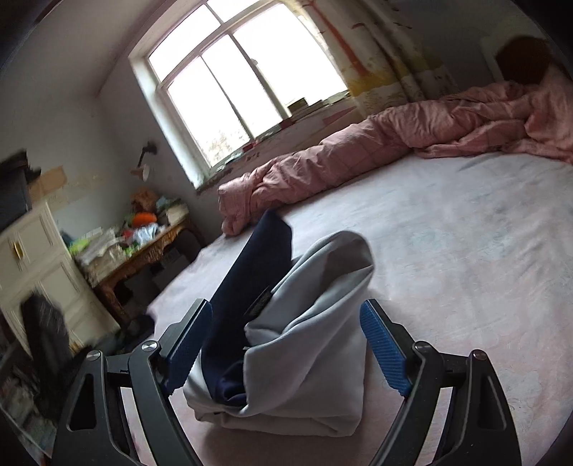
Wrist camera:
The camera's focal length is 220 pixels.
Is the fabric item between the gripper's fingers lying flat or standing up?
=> Standing up, loosely folded
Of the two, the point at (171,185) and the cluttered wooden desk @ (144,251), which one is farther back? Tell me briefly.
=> the point at (171,185)
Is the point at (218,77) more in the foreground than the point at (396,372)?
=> No.
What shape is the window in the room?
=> Rectangular
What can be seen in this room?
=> Bed, grey and navy fabric item, pink bedding, window, curtain, cluttered desk, white cabinet, black gripper
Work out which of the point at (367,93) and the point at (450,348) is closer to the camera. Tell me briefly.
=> the point at (450,348)
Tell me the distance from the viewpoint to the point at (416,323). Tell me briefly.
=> About 199 mm from the camera.
